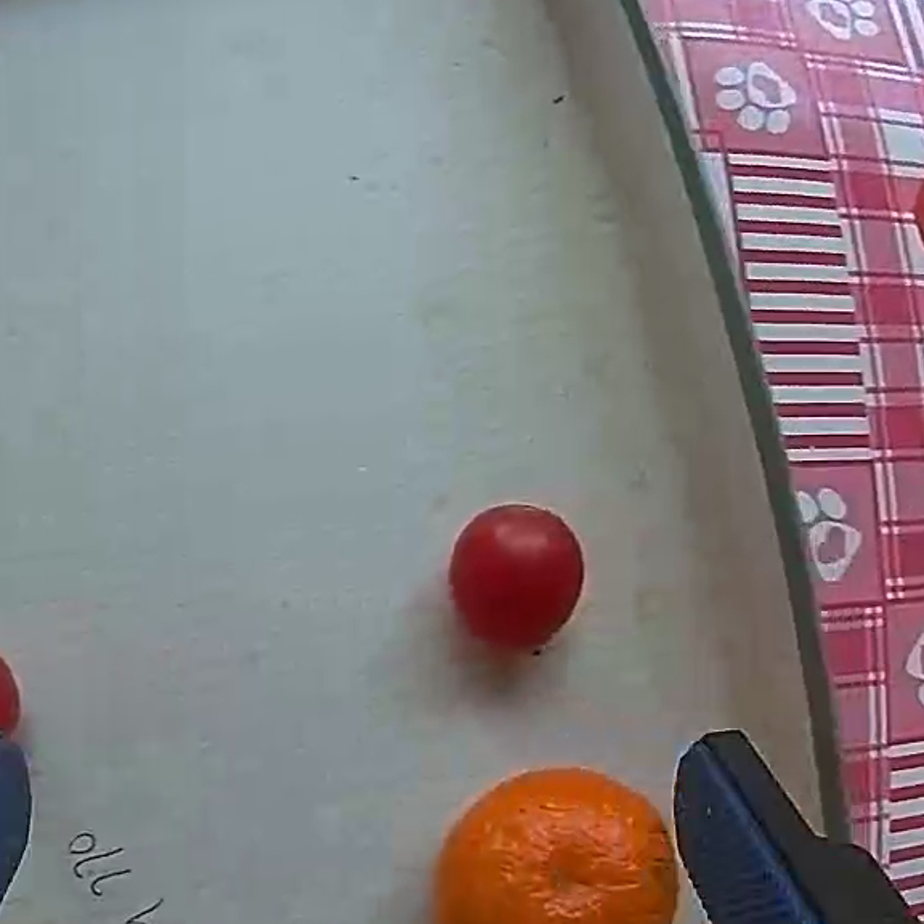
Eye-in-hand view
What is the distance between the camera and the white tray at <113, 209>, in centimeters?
About 18.5cm
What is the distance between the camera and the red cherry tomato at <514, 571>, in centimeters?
About 15.6cm
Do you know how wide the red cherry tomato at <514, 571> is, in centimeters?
About 2.2cm
